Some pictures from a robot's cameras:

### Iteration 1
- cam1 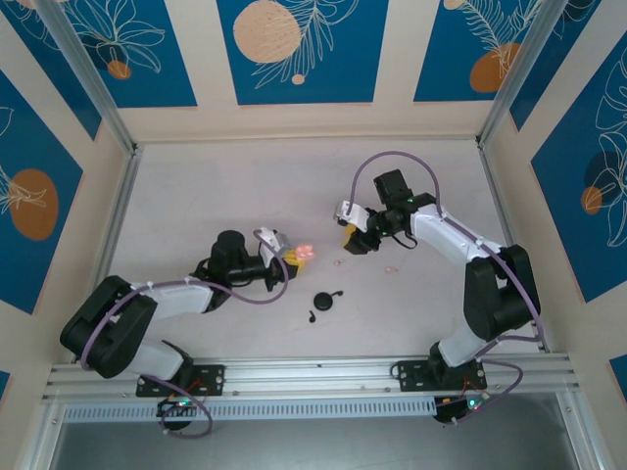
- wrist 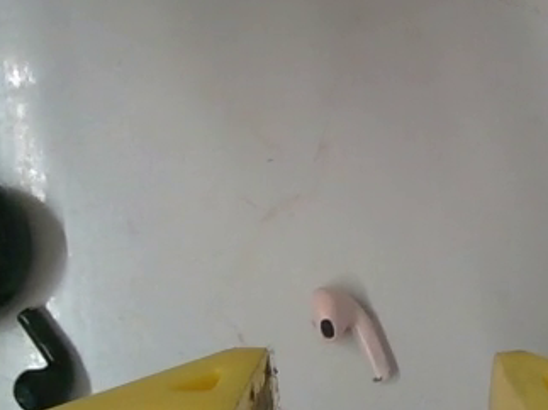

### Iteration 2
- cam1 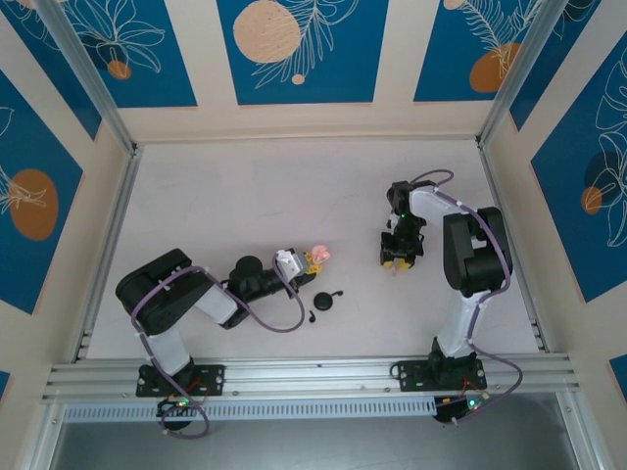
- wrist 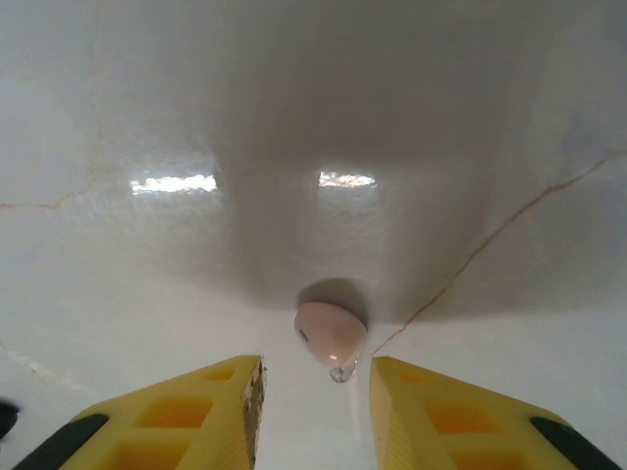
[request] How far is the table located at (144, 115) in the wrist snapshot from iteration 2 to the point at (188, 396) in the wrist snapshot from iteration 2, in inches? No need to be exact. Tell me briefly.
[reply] Somewhere around 2 in.
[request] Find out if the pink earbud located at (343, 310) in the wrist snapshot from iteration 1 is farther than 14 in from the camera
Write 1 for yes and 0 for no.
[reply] 0
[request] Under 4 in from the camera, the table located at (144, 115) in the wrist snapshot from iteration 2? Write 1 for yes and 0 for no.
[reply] 1
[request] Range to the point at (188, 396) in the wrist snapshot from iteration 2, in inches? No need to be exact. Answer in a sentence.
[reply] It's 3 in away.
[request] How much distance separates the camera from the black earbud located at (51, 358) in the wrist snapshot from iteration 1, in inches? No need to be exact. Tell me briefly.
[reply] Estimated at 8 in.
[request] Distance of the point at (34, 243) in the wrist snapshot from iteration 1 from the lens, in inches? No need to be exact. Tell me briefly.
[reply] Close to 9 in.
